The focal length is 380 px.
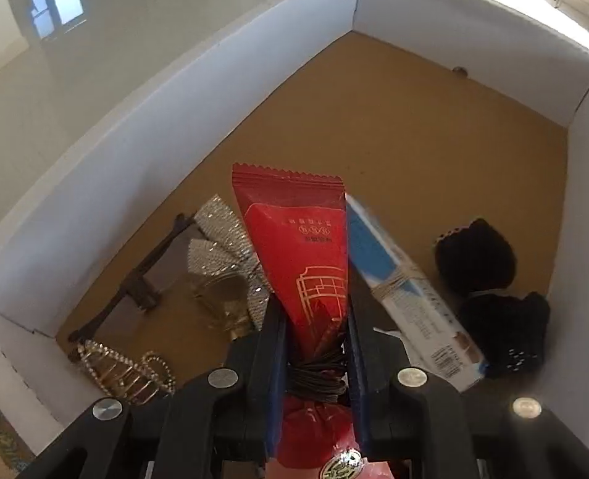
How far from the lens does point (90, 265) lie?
0.25 metres

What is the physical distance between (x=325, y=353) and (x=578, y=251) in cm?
23.2

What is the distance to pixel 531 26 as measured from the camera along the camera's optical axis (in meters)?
0.30

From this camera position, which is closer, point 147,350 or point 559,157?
point 147,350

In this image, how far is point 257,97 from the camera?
34.8cm

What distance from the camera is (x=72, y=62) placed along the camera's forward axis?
55.69 inches

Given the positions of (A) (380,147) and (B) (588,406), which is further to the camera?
(A) (380,147)

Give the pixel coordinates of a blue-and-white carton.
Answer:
(407, 293)

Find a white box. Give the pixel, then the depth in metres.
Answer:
(173, 126), 0.273 metres

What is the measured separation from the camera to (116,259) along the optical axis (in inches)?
10.67

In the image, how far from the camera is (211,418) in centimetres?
6.9

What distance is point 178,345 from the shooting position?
0.24m

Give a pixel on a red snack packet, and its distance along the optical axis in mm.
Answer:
(296,237), 118 mm

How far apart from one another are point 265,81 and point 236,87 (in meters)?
0.04

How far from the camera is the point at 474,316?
22.0cm

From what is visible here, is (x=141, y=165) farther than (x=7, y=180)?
No

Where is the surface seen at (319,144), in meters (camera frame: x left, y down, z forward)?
(-0.022, -0.084, 0.330)

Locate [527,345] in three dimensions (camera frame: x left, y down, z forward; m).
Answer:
(-0.143, 0.069, 0.200)

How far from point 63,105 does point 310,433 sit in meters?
1.60

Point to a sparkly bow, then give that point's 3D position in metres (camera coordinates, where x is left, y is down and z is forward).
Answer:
(216, 250), at (0.047, 0.007, 0.226)

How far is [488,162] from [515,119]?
0.299 feet
